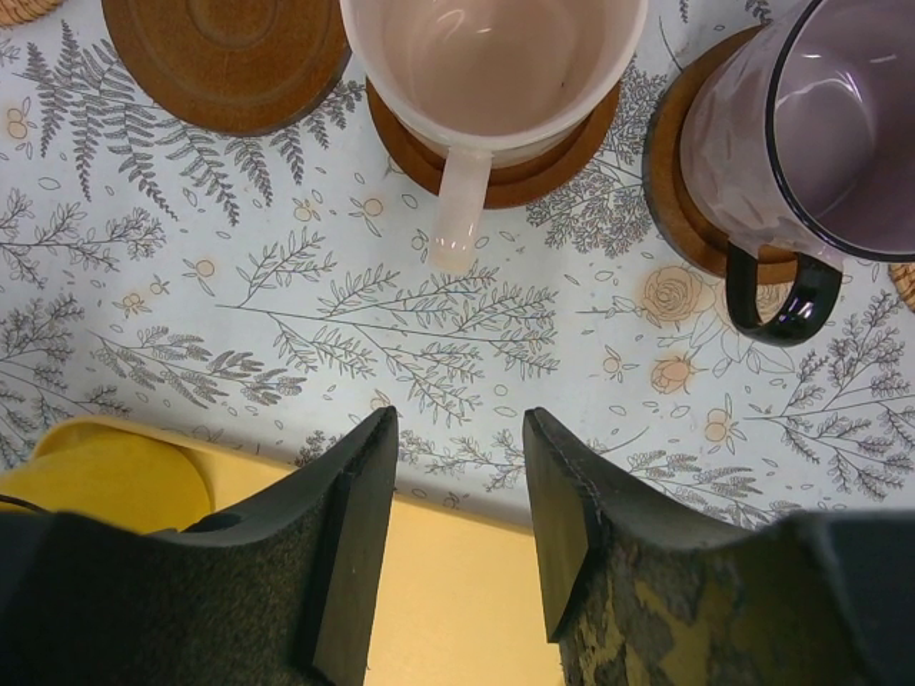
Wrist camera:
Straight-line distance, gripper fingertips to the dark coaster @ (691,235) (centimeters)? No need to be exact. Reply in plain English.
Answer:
The gap between the jaw tips and the dark coaster @ (691,235) is about 16 cm.
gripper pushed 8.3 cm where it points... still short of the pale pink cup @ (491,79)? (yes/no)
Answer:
yes
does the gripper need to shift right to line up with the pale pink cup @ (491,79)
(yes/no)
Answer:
yes
